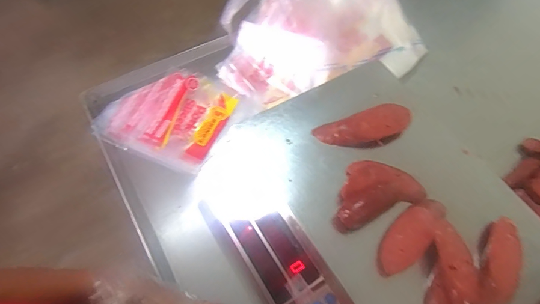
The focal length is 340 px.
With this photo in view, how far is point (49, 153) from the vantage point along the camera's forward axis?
57.77 inches

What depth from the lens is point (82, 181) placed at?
4.650 ft

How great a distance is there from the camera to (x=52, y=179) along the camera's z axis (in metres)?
1.41

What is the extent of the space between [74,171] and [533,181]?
61.20 inches

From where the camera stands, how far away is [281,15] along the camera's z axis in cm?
58.7

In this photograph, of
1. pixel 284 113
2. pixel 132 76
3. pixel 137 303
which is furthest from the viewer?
pixel 132 76

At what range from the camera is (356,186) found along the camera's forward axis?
1.225 ft

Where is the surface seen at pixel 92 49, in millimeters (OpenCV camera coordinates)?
(-954, -553, 1806)

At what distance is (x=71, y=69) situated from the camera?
1718 mm

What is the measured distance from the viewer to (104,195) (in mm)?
1383

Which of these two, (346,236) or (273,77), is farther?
(273,77)

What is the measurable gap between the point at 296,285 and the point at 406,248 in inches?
5.02

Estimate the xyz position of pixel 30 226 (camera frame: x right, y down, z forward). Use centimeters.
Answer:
(-92.5, 28.7, 129.4)

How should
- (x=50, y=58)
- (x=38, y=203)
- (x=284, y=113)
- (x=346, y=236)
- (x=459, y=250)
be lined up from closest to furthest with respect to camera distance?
(x=459, y=250) < (x=346, y=236) < (x=284, y=113) < (x=38, y=203) < (x=50, y=58)

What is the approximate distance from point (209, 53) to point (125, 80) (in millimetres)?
162

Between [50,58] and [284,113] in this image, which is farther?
[50,58]

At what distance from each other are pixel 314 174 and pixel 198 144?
215 mm

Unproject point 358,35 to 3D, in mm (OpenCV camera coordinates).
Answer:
(163, -215, 615)

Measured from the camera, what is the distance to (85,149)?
149.2 cm

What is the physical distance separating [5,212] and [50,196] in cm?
16.5

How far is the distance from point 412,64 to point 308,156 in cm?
34.8

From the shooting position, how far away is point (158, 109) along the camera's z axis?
1.833 feet

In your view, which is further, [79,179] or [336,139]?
[79,179]
